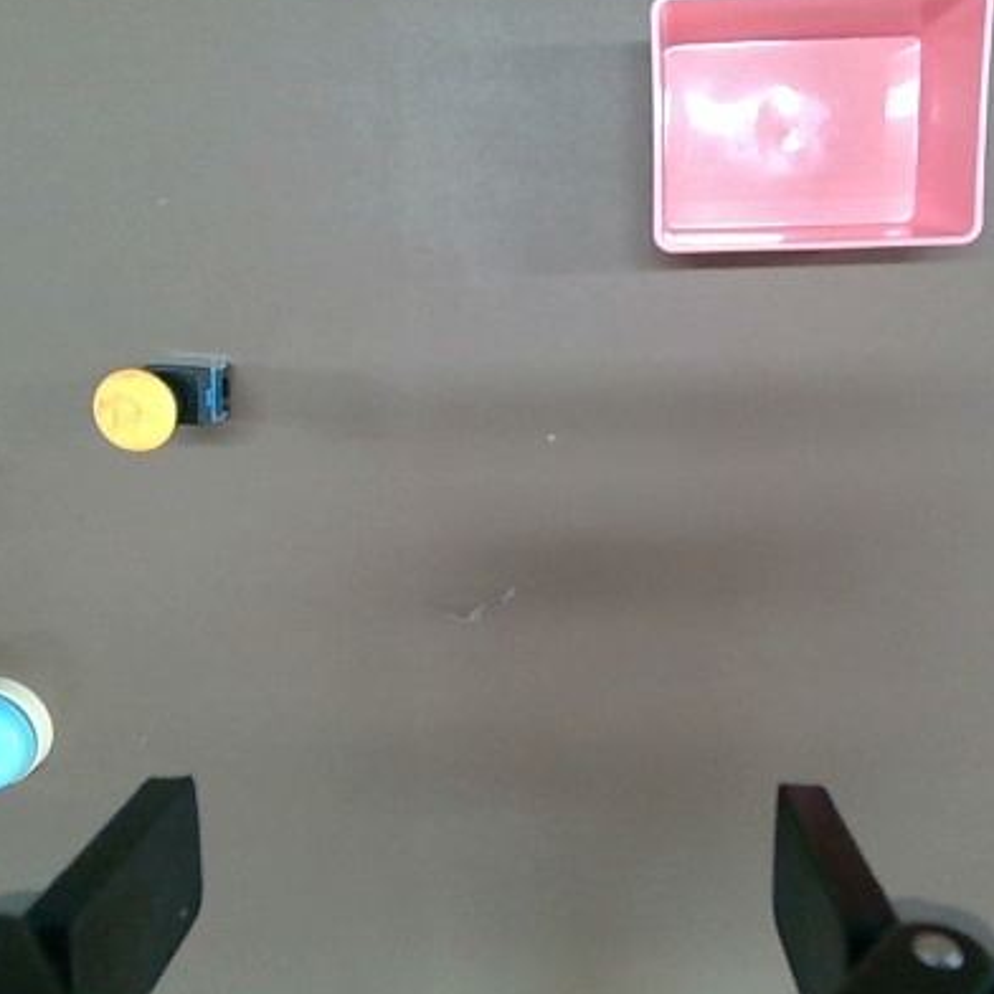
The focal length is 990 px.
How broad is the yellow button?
3.8 cm
